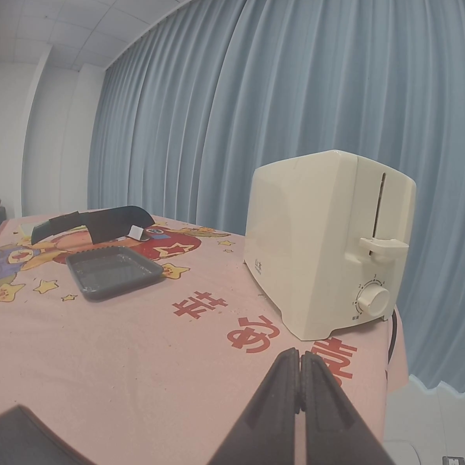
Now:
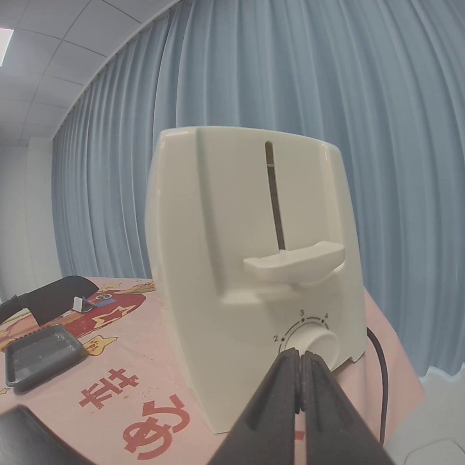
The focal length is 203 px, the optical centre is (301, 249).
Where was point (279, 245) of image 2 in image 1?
[373, 234]
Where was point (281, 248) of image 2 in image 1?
[373, 236]
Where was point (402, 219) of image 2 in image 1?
[428, 233]
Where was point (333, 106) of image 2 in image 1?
[396, 112]
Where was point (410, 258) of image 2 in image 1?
[425, 270]
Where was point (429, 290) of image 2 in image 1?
[433, 304]
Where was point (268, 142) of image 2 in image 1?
[384, 173]
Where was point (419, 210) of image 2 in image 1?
[446, 230]
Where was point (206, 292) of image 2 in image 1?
[340, 250]
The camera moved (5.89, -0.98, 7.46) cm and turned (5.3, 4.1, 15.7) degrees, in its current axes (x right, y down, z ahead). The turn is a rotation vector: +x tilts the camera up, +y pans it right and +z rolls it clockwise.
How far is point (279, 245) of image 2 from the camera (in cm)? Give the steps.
Same point in image 1: (373, 234)
Lens distortion: small
Corrected for the turn = (373, 234) rotated by (-5.3, -4.1, -15.7) degrees = (353, 236)
Parallax in x = 353 - 279 = 74 px
Pixels from centre = 353 - 301 = 52 px
Depth = (focal length × move right - pixels from centre × move ahead) / parallax = (203 × 5.89 - 52 × 7.46) / 74 = (1195.67 - 387.92) / 74 = 807.75 / 74 = 10.9 cm
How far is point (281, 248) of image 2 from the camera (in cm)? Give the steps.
Same point in image 1: (373, 236)
Lens distortion: small
Corrected for the turn = (373, 236) rotated by (-5.3, -4.1, -15.7) degrees = (353, 238)
Parallax in x = 353 - 281 = 72 px
Pixels from centre = 353 - 301 = 52 px
Depth = (focal length × move right - pixels from centre × move ahead) / parallax = (203 × 5.89 - 52 × 7.46) / 72 = (1195.67 - 387.92) / 72 = 807.75 / 72 = 11.2 cm
